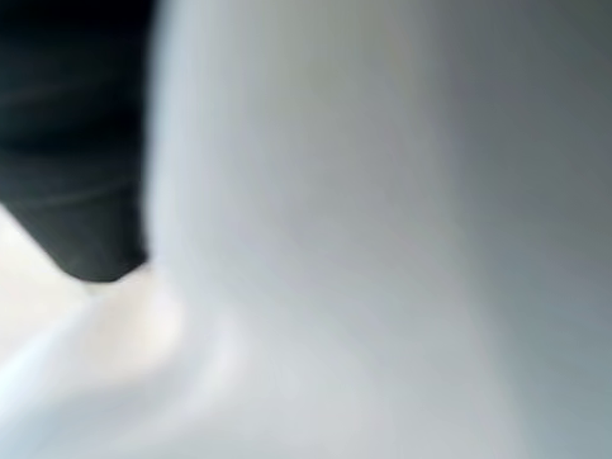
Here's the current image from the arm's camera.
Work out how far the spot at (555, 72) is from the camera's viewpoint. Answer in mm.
93 millimetres
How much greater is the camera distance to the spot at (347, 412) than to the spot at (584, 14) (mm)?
27 millimetres
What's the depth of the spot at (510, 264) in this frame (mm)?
109 millimetres
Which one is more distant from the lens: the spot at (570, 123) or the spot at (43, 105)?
the spot at (570, 123)
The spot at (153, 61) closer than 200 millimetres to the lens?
yes
